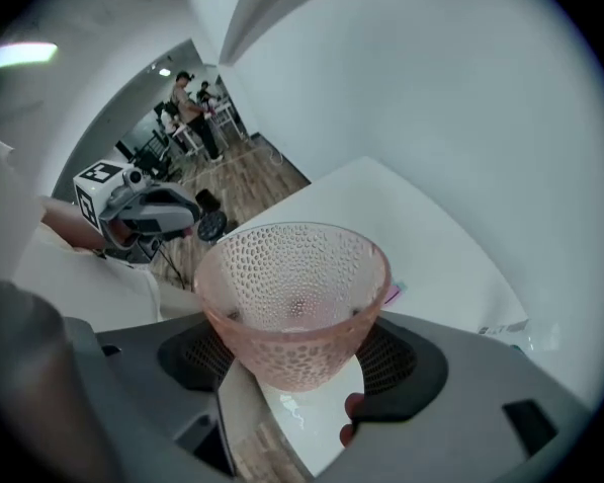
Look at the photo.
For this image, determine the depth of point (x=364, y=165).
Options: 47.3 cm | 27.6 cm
47.3 cm
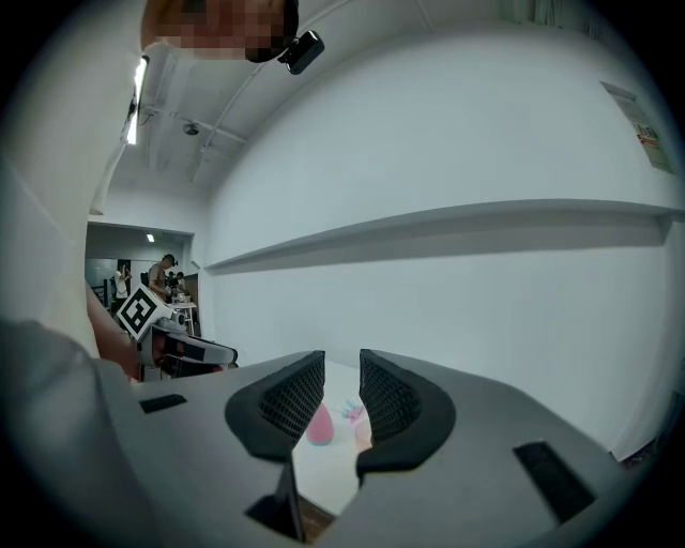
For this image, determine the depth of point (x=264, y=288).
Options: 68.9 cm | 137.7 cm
137.7 cm
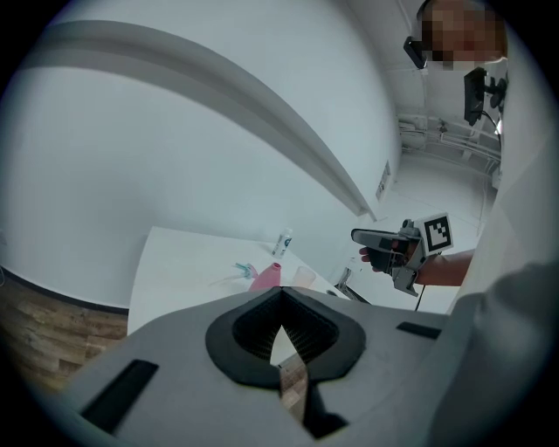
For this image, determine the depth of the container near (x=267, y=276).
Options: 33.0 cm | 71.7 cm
33.0 cm
